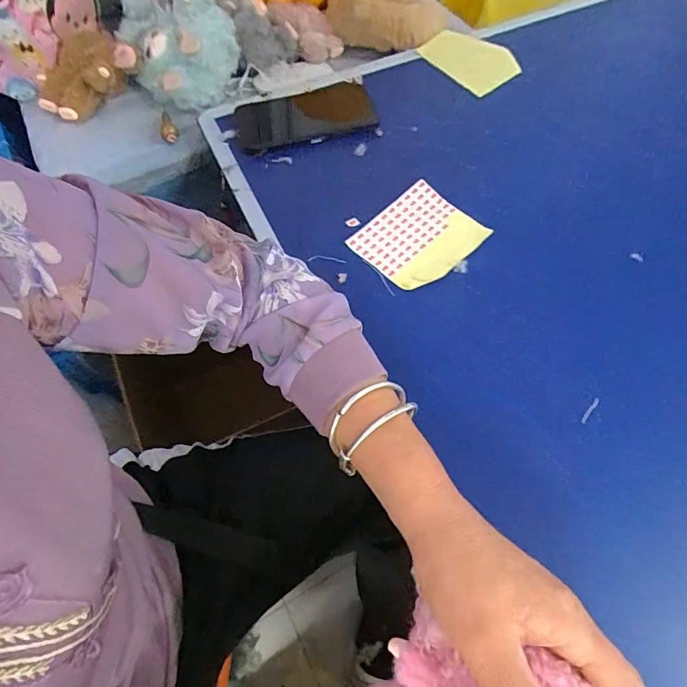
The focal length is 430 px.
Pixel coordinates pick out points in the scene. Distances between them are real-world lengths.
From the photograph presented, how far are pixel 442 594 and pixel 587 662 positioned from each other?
7.3cm

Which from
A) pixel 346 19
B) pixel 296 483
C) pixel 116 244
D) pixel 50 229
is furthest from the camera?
pixel 346 19

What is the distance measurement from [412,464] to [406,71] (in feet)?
1.800

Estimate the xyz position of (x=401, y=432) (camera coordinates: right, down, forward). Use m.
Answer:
(0.036, 0.056, 0.269)

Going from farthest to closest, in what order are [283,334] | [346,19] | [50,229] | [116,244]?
[346,19], [283,334], [116,244], [50,229]

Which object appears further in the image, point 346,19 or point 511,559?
point 346,19

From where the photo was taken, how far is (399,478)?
0.831ft

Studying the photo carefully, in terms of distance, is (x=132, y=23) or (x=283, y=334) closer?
(x=283, y=334)

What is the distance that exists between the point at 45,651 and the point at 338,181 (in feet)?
1.482

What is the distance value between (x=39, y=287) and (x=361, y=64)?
54.8 cm

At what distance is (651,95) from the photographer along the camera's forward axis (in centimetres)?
54.9

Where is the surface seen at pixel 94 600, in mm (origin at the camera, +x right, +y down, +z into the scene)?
(-148, 153, 255)

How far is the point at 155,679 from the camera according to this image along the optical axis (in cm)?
35.0

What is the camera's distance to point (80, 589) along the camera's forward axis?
0.242 metres

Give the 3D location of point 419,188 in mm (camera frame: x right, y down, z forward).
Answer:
(84, -171, 474)

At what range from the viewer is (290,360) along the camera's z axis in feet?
0.989

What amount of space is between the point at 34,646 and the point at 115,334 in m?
0.166

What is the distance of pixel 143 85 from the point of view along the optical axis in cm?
55.7

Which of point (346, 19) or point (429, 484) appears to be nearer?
point (429, 484)

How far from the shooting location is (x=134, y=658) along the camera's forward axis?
33.5 centimetres

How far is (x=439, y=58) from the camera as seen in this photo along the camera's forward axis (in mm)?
584

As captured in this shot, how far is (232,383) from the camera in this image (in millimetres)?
880

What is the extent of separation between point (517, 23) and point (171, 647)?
0.849 metres
